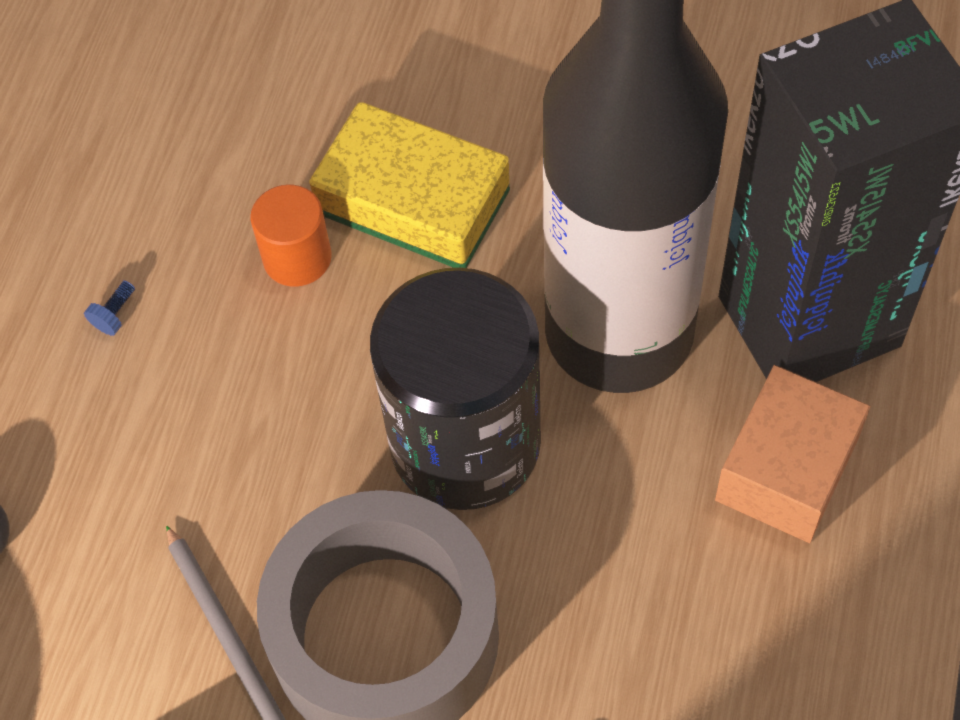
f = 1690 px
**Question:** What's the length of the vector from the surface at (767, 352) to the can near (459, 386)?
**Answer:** roughly 18 centimetres

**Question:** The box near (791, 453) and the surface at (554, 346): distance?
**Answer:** roughly 13 centimetres

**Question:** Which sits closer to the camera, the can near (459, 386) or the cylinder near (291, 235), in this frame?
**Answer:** the can

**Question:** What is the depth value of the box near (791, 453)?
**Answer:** roughly 78 centimetres

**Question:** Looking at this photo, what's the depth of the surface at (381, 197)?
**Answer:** roughly 86 centimetres

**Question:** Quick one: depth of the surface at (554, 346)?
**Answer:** roughly 84 centimetres

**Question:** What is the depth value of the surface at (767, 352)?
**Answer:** roughly 82 centimetres

